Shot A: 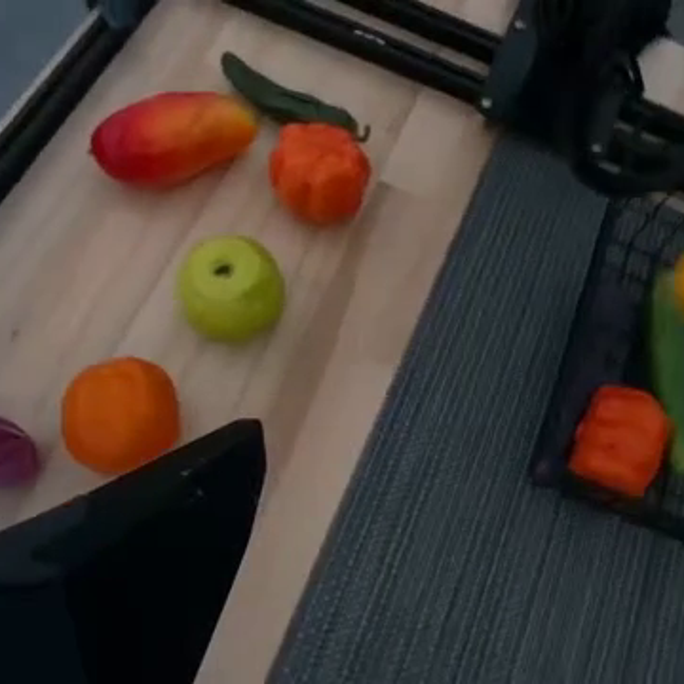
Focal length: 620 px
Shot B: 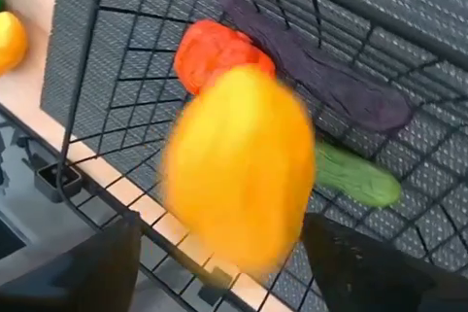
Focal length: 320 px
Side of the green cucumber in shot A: right.
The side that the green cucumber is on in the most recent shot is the right.
